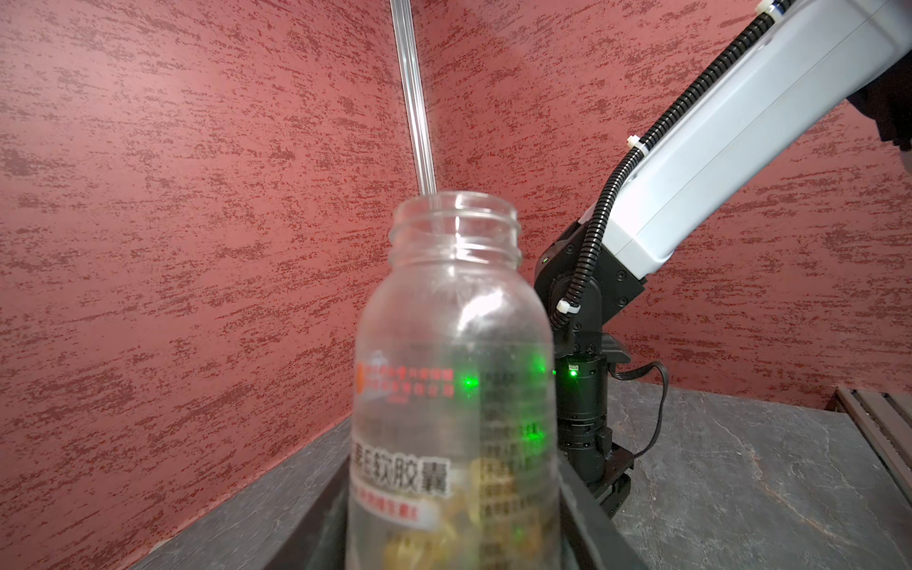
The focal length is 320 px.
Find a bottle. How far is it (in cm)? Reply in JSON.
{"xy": [454, 497], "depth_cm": 5.7}
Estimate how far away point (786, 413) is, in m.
0.46
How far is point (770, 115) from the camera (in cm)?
18.8
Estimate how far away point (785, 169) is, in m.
0.47
